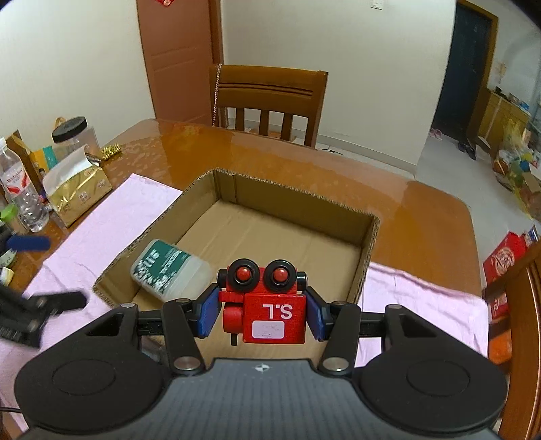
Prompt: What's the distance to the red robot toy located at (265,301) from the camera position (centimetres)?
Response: The red robot toy located at (265,301) sits about 12.1 centimetres away.

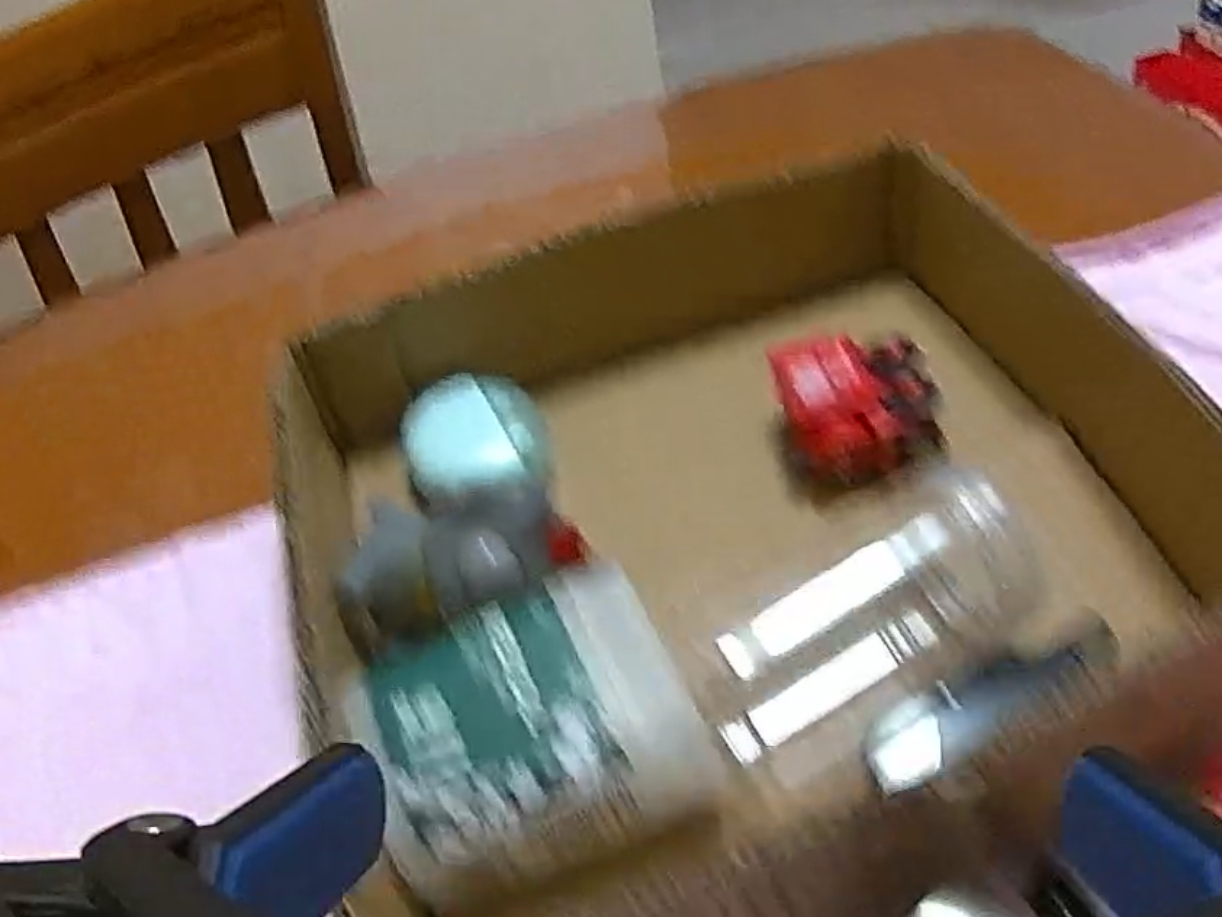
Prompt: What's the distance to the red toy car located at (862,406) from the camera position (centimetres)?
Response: The red toy car located at (862,406) sits about 34.5 centimetres away.

